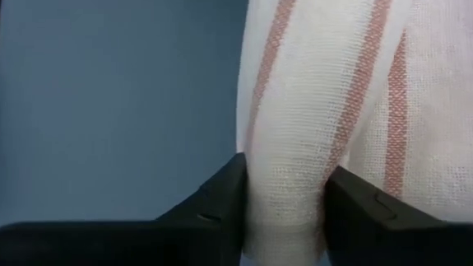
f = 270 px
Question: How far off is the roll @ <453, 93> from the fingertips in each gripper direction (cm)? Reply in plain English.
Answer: 6.8 cm right, 2.8 cm up and 0.7 cm forward.

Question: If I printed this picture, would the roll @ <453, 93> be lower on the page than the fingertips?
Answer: No.

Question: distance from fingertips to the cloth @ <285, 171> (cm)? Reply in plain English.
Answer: I estimate 2.8 cm.

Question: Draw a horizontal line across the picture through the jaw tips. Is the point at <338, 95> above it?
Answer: Yes.

